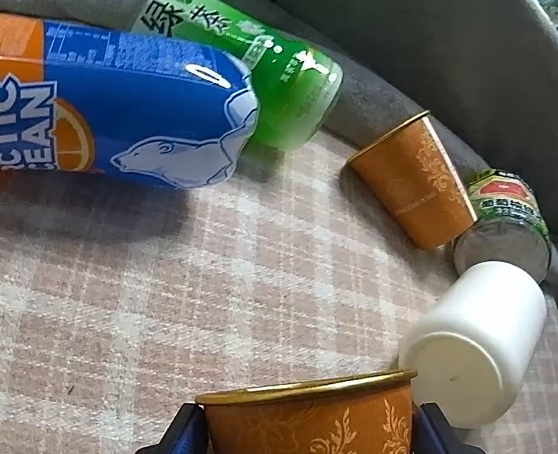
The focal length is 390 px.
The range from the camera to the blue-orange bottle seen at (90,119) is 12.2 cm.
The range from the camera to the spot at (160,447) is 8.7 cm.
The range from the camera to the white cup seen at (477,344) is 15.7 cm.
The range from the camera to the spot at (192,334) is 15.1 cm.
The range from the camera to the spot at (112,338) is 13.1 cm.
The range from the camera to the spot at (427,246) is 26.0 cm.
